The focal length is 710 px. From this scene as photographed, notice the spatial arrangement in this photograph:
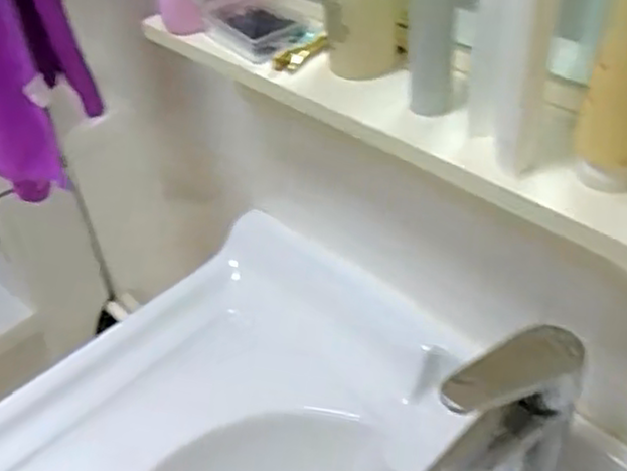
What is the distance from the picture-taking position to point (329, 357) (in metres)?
0.713

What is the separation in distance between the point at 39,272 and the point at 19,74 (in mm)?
1063

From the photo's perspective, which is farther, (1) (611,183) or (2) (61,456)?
(2) (61,456)

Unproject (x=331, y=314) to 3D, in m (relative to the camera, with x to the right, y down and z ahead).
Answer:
(0.018, 0.080, 0.729)

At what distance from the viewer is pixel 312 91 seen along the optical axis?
48.2 cm

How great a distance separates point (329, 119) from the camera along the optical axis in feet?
1.549

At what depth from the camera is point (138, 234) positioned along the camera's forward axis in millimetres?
1501

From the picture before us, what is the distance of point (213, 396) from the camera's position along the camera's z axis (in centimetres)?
72.5

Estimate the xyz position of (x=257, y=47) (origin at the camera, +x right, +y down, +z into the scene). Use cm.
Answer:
(-4.2, -13.8, 52.0)

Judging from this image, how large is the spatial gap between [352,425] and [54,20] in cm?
46.7

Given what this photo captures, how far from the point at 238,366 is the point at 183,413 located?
72 millimetres

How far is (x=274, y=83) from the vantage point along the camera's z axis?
1.650 ft

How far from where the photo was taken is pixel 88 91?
706 mm

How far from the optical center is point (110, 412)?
2.355 feet

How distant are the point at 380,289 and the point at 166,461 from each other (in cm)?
26.8

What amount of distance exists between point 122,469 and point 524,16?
0.540 meters

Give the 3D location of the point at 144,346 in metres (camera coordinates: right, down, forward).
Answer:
(-0.182, 0.119, 0.762)

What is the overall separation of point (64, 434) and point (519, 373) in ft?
1.530

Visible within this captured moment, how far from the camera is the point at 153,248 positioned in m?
1.506
